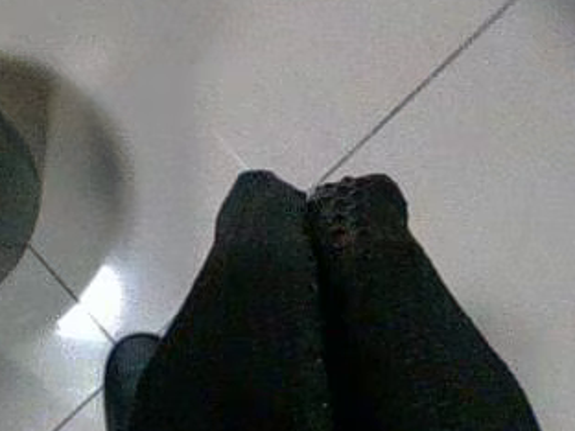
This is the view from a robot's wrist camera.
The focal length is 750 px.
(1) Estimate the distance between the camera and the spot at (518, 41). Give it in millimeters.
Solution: 651
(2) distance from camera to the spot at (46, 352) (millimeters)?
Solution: 598
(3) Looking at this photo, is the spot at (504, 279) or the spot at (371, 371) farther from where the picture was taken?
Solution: spot at (504, 279)
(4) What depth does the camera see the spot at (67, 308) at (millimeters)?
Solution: 604
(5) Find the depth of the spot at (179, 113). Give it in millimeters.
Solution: 627
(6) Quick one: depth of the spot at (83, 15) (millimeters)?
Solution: 631
